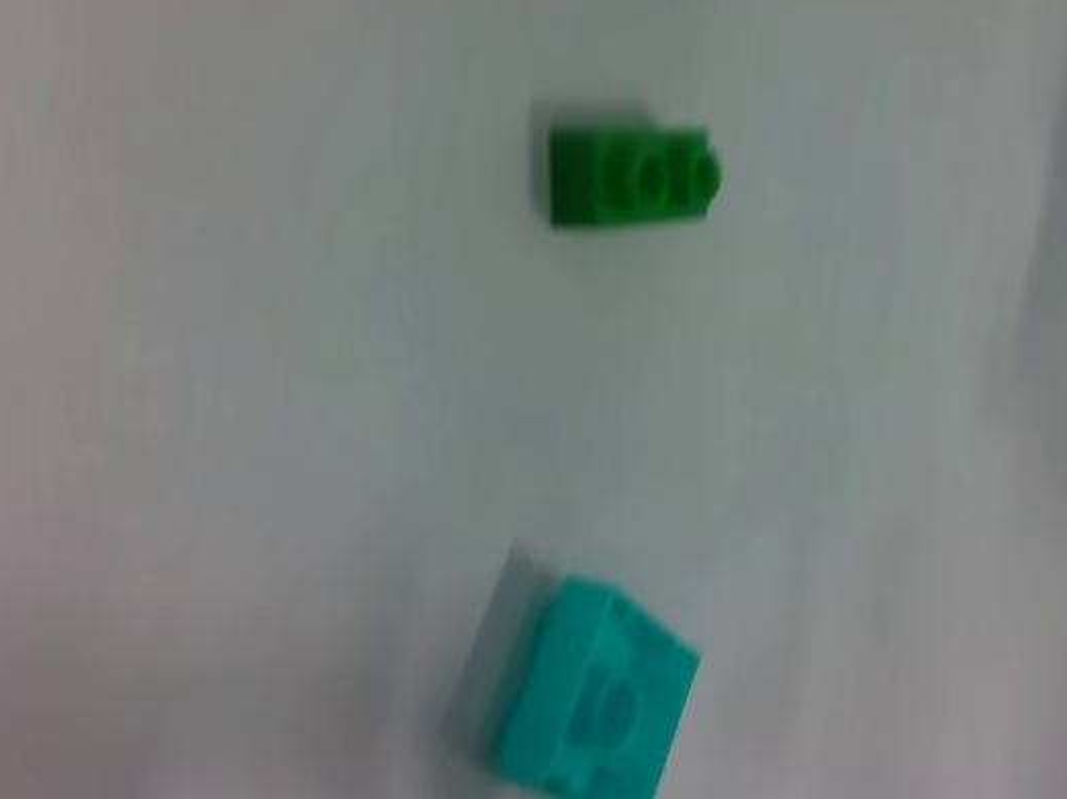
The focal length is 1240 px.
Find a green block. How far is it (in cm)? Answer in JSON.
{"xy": [614, 176], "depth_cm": 19.2}
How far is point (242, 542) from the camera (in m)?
0.146
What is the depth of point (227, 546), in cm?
14.4
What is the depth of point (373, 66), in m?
0.156
